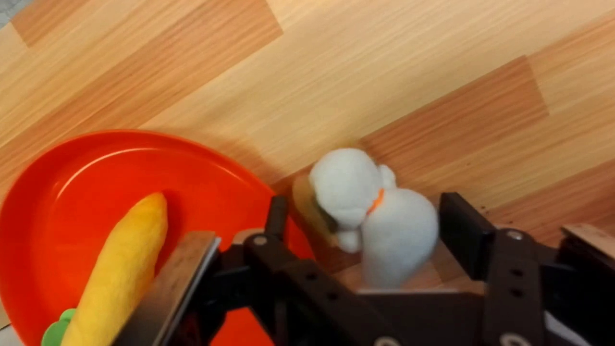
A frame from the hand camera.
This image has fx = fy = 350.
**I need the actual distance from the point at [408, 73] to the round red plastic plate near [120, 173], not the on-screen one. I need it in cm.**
Around 15.5 cm

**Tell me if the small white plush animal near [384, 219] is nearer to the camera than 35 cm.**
Yes

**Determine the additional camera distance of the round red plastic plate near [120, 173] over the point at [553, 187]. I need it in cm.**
Around 2.6 cm

